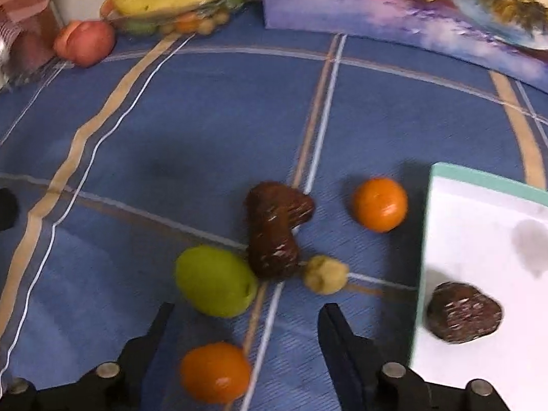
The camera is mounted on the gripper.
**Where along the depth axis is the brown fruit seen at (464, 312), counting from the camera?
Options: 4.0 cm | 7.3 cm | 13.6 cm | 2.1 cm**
13.6 cm

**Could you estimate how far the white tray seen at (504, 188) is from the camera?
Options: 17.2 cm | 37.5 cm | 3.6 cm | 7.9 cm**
17.2 cm

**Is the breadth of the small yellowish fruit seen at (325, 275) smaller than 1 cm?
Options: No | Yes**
No

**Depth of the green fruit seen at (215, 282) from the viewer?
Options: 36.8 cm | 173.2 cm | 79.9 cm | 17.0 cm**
17.0 cm

